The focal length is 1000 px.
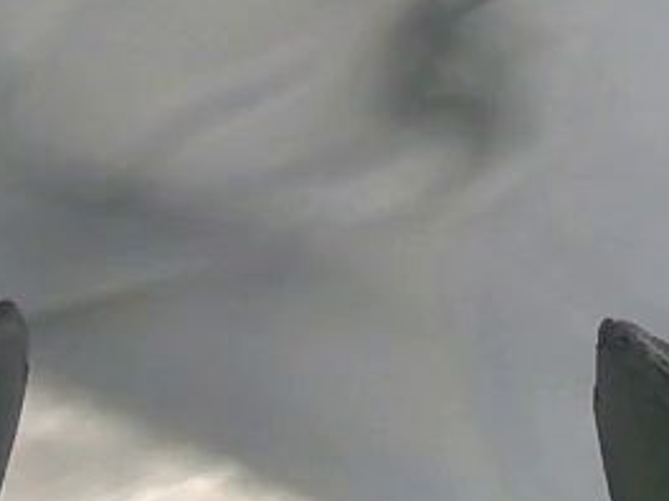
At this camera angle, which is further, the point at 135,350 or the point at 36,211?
the point at 135,350

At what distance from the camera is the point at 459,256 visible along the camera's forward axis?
295 mm

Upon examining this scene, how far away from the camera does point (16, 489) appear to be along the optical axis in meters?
0.260

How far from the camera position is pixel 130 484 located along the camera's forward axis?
0.900ft

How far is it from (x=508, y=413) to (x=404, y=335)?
0.055 meters

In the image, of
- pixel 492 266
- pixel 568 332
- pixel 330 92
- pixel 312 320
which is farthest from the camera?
pixel 568 332

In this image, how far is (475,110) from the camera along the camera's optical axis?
0.915 ft

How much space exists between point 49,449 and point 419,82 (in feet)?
0.452

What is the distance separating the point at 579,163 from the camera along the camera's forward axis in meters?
0.302

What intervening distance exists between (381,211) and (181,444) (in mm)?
85

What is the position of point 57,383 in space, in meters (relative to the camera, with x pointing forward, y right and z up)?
(0.255, -0.071, -0.034)

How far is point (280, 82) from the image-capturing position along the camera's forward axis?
25.1 cm

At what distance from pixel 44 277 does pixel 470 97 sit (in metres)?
0.124

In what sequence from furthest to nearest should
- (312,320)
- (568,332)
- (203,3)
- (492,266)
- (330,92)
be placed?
1. (568,332)
2. (492,266)
3. (312,320)
4. (330,92)
5. (203,3)

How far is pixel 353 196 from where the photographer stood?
10.72 inches

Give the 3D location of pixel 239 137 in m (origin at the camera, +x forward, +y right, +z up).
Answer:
(0.252, -0.024, 0.029)

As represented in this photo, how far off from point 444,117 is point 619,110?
62mm

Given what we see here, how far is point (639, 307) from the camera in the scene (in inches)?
13.20

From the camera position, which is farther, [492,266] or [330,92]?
[492,266]

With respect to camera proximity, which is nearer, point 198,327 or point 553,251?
point 198,327

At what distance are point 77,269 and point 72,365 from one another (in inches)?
1.03

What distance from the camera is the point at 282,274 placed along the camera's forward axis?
271 mm

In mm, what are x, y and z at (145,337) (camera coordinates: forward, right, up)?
(260, -49, -23)
